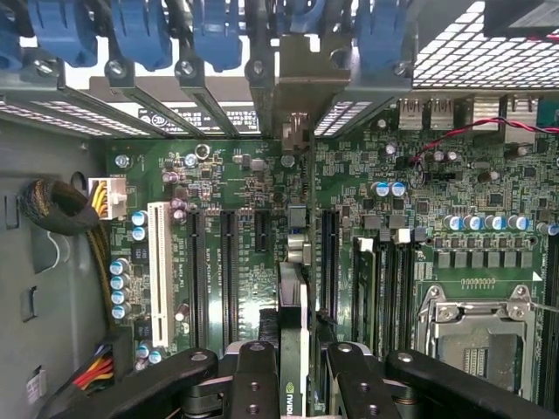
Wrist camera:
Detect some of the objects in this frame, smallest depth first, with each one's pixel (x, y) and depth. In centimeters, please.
1. blue plastic clip: [141, 28]; 8.3 cm
2. blue plastic clip: [64, 29]; 8.4 cm
3. blue plastic clip: [380, 32]; 8.5 cm
4. blue plastic clip: [217, 41]; 8.7 cm
5. blue plastic clip: [301, 21]; 8.9 cm
6. red and black wire: [501, 120]; 15.1 cm
7. white power connector: [115, 198]; 19.0 cm
8. white PCI slot: [160, 243]; 20.1 cm
9. blue cylindrical capacitor: [119, 266]; 20.6 cm
10. black PCIe slot: [262, 217]; 20.7 cm
11. black PCIe slot: [330, 223]; 20.8 cm
12. green computer motherboard: [444, 260]; 20.9 cm
13. black PCIe slot: [196, 267]; 21.2 cm
14. black PCIe slot: [230, 257]; 21.3 cm
15. black PCIe slot: [390, 302]; 21.5 cm
16. black PCIe slot: [406, 311]; 21.5 cm

